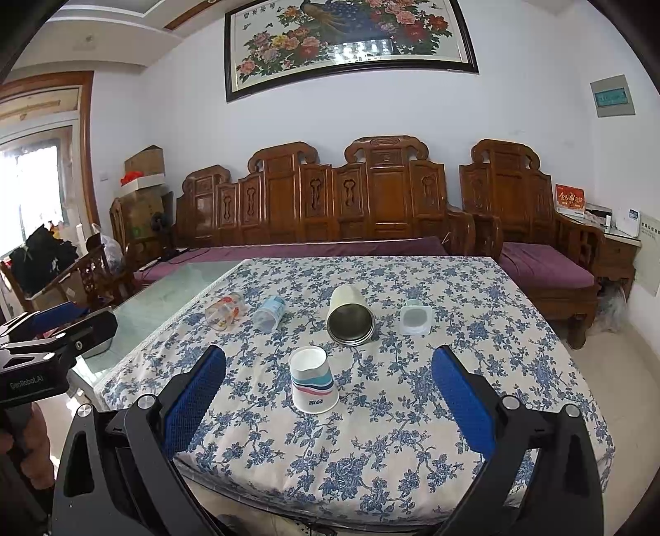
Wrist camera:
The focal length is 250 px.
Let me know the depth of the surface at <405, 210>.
1.447 m

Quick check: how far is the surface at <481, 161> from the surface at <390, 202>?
0.669 m

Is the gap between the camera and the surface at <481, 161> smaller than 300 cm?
yes

